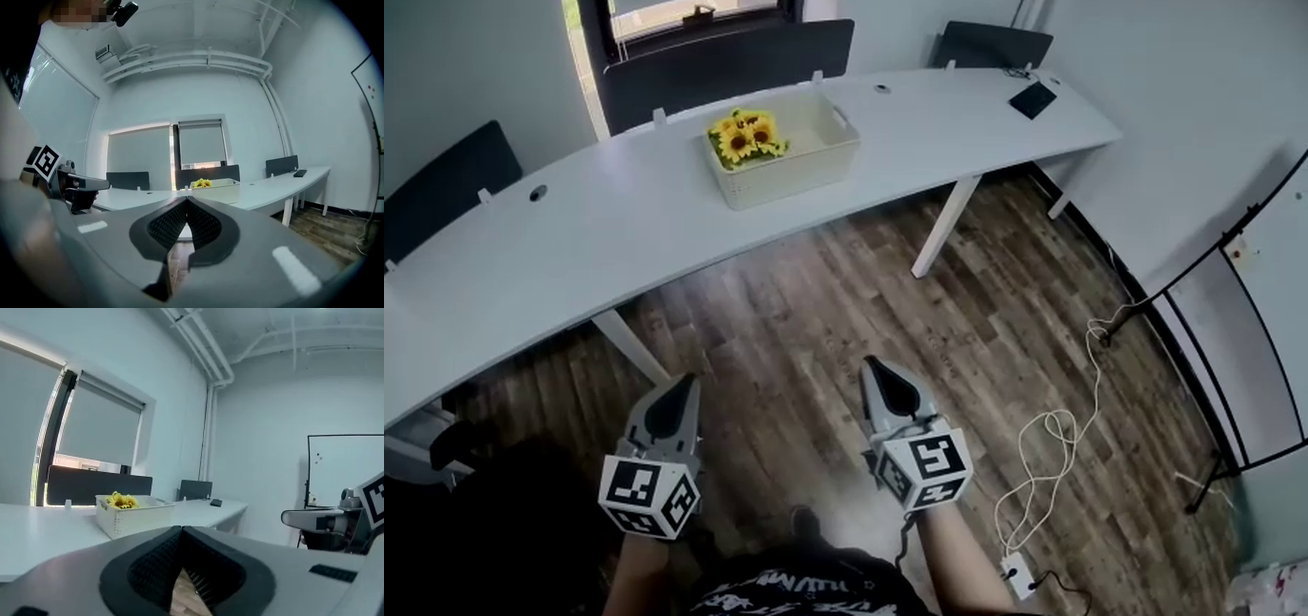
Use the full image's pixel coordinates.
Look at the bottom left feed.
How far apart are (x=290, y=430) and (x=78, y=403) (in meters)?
2.554

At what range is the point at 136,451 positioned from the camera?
1.366 m

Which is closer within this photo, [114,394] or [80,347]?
[80,347]

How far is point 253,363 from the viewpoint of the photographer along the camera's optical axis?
227.9cm

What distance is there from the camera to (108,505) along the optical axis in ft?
1.689

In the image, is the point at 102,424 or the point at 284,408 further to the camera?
the point at 284,408

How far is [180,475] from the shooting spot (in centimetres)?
174.5

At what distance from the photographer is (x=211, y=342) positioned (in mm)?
1524

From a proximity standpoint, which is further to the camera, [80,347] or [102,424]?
[102,424]

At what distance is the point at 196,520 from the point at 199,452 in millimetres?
1293

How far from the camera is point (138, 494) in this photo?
1106mm

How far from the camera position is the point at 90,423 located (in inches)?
38.15

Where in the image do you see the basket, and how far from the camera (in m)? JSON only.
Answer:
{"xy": [132, 514], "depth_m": 0.543}

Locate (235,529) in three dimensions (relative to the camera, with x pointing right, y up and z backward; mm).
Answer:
(667, -1040, -2083)

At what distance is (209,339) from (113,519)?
207.7cm

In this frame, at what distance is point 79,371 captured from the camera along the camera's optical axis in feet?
2.678

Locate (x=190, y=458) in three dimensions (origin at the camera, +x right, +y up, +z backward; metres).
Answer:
(-0.012, 0.051, -1.939)

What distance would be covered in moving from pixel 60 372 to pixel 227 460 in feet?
7.493
